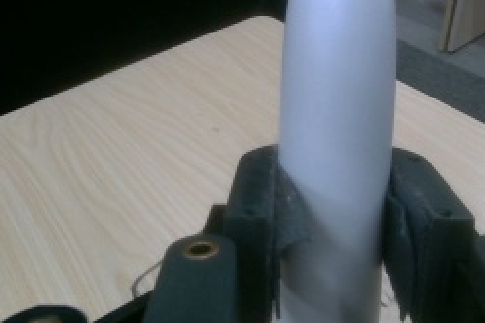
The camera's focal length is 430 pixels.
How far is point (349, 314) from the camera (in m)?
0.092
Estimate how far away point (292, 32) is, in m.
0.089
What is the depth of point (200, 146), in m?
0.423
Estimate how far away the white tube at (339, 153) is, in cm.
9.1
